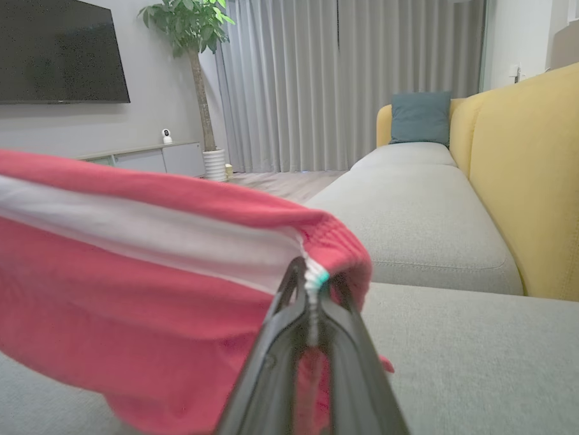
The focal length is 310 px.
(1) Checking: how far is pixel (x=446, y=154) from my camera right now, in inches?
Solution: Depth: 72.5 in.
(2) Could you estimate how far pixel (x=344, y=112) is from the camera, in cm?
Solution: Somewhere near 366.6 cm.
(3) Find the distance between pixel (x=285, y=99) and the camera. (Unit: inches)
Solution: Depth: 153.3 in.
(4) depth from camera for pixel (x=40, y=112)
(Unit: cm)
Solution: Maybe 228.5 cm.
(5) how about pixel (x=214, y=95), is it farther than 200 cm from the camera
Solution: Yes
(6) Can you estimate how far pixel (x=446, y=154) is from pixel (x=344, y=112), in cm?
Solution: Around 202.6 cm.
